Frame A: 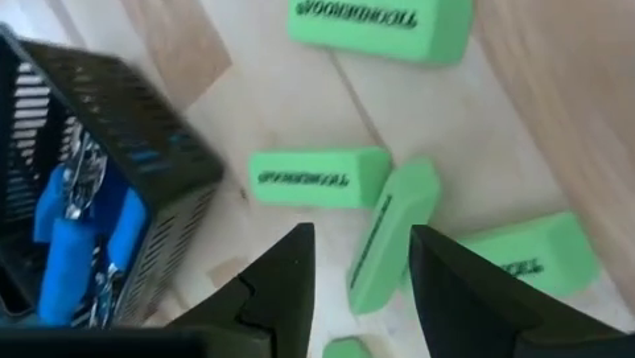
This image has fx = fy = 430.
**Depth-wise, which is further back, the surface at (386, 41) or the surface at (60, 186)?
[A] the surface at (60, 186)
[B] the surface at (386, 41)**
A

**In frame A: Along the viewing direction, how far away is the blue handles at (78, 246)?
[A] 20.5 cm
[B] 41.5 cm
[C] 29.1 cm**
A

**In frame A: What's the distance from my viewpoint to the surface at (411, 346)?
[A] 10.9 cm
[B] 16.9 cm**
B

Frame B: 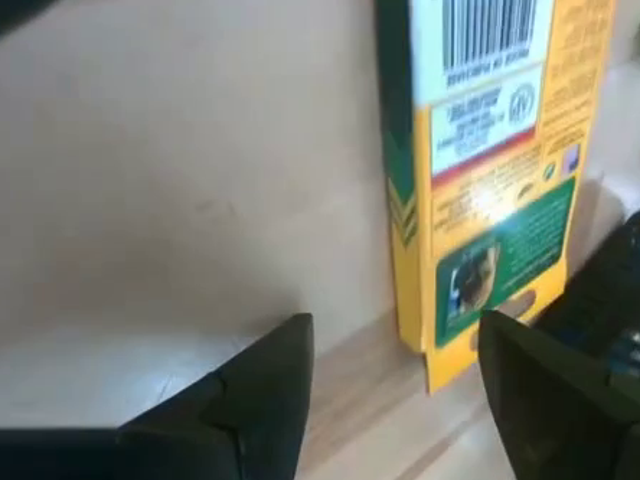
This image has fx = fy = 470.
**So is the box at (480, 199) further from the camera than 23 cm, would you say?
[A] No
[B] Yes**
A

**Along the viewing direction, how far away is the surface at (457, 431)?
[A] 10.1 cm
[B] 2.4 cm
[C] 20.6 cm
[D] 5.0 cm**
C

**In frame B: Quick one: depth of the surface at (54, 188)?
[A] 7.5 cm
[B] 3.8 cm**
A

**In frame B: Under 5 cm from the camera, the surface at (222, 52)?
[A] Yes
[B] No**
B

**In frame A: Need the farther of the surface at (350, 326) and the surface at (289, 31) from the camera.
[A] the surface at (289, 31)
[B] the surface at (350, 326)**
B

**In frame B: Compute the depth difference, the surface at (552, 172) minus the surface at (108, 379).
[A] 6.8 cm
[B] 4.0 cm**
B

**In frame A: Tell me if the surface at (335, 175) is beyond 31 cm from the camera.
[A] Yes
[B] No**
B

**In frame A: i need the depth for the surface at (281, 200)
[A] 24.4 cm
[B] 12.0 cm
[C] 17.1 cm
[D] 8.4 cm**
C

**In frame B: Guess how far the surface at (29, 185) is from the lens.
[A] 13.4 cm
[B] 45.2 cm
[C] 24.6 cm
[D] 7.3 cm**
D

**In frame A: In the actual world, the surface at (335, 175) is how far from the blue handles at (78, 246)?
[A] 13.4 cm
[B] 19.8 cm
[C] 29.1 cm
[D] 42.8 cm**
A

